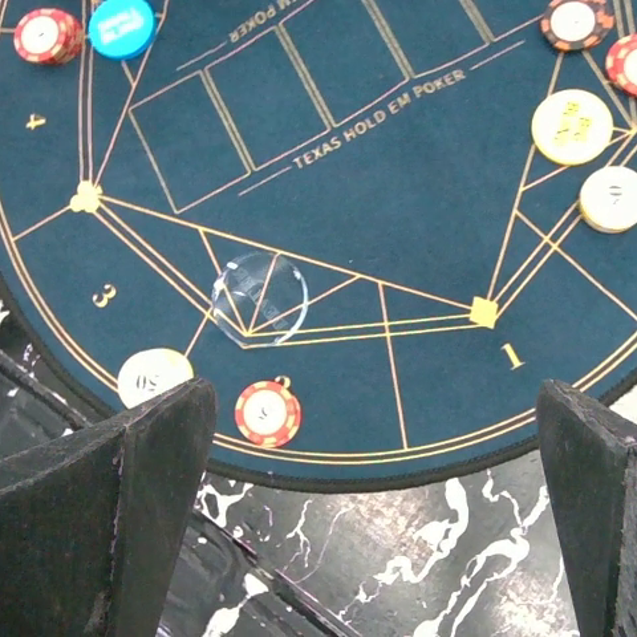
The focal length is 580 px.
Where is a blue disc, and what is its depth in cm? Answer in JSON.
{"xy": [113, 45], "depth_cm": 41.2}
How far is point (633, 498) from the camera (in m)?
0.089
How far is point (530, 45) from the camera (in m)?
0.387
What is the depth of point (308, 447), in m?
0.371
